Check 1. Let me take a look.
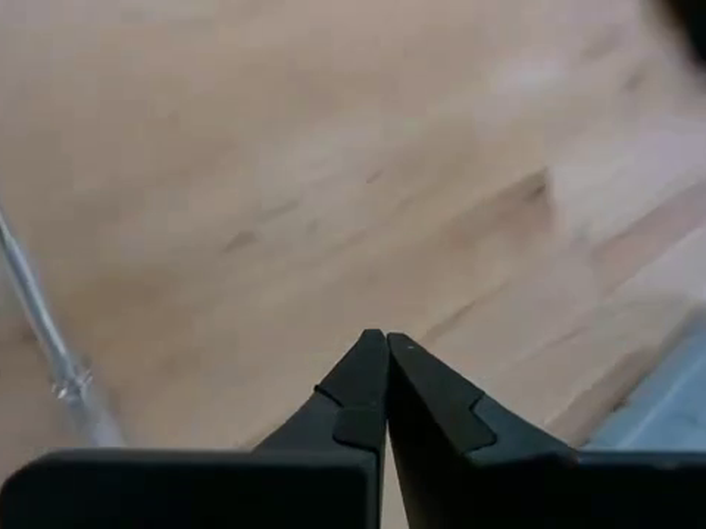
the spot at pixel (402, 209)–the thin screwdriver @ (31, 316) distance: 15 centimetres
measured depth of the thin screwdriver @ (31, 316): 15 centimetres
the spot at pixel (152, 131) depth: 16 centimetres
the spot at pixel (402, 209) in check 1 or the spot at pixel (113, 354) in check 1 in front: the spot at pixel (113, 354) in check 1
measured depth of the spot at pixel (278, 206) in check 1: 19 centimetres
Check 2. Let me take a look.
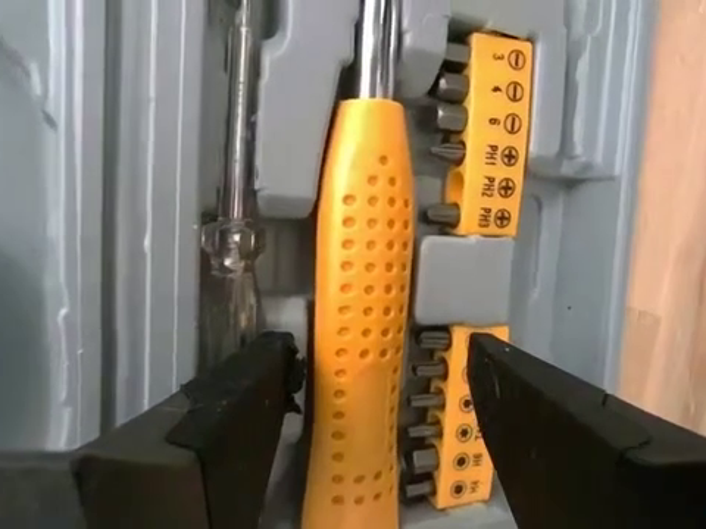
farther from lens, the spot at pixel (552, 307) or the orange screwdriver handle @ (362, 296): the spot at pixel (552, 307)
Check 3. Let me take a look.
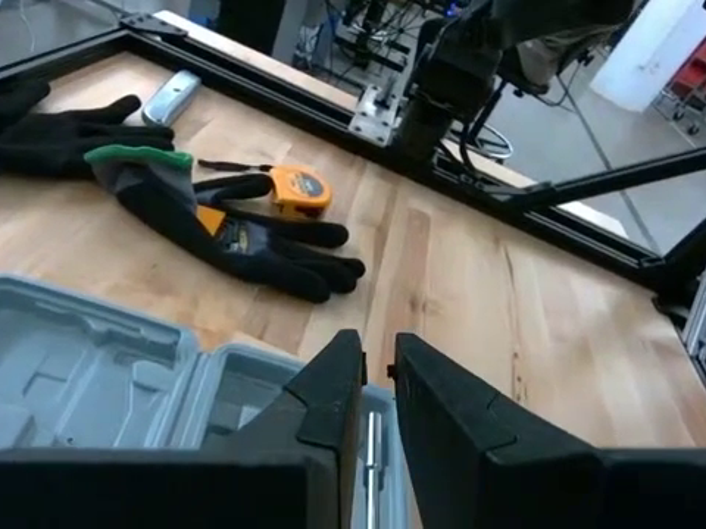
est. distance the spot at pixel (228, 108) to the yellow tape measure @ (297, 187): 17 centimetres
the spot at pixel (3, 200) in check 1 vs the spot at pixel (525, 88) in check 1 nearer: the spot at pixel (3, 200) in check 1
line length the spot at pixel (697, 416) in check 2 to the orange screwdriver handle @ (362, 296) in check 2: 14 centimetres
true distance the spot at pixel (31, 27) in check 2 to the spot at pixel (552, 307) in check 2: 13 centimetres
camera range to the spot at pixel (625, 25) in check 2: 12 centimetres
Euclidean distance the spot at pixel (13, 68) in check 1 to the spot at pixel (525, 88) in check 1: 23 centimetres
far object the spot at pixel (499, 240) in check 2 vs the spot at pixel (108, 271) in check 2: the spot at pixel (499, 240) in check 2
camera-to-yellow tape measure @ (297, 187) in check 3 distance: 45 centimetres
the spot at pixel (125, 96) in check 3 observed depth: 46 centimetres
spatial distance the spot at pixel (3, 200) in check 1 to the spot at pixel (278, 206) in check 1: 9 centimetres
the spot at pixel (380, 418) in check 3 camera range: 29 centimetres
